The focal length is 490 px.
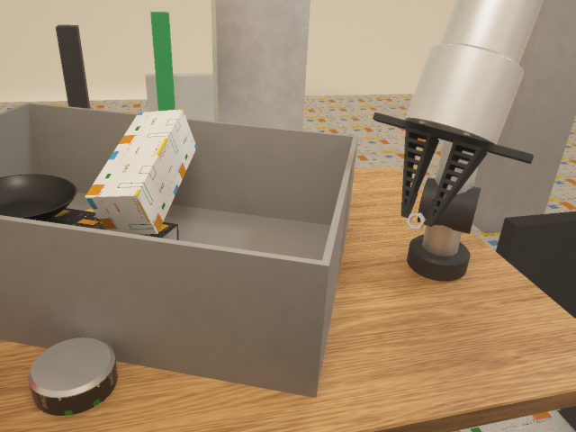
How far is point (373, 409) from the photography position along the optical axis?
20.50 inches

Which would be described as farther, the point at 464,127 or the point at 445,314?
the point at 445,314

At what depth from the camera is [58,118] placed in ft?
2.915

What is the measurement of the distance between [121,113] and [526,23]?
0.691m

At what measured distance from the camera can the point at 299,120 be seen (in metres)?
2.167

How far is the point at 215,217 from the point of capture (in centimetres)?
88.7

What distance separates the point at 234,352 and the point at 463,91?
0.345 m

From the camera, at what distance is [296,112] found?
84.53 inches

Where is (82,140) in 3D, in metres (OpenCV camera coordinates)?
(-0.377, -0.138, 0.900)

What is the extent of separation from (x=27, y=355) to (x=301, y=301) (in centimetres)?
33.7

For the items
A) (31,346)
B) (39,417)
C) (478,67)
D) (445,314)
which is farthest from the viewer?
(445,314)

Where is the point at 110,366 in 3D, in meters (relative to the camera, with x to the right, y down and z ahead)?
(-0.186, 0.158, 0.515)

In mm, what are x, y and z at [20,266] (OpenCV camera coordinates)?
(-289, 55, 530)

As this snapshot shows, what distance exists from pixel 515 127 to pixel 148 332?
233.6cm

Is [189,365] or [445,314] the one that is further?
[445,314]

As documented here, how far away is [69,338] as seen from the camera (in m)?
0.566

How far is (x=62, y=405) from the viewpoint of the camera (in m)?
0.485

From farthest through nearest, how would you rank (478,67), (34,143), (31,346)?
(34,143)
(31,346)
(478,67)

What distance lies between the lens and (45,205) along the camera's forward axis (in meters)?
0.755

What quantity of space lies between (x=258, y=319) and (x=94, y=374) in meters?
0.177

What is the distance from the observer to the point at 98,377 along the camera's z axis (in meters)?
0.499

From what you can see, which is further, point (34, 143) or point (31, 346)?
point (34, 143)

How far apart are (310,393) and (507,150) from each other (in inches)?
12.79
